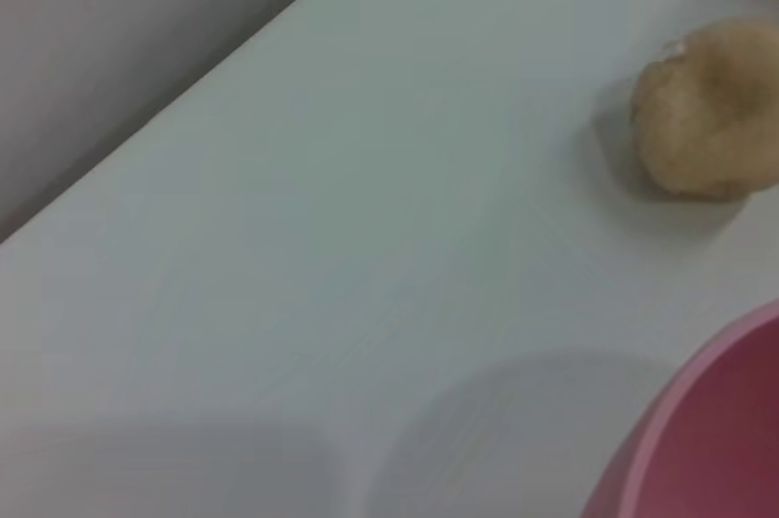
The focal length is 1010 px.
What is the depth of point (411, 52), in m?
0.380
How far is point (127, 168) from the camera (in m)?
0.355
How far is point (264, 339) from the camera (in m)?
0.315
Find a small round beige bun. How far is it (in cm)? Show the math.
Position in the image: (733, 110)
Endpoints: (734, 19), (734, 198)
Apparent span = 198 - 19 = 179 px
Real span ≈ 5.6 cm
Distance = focal length * real span / apparent span = 1010 * 5.6 / 179 = 31.6 cm
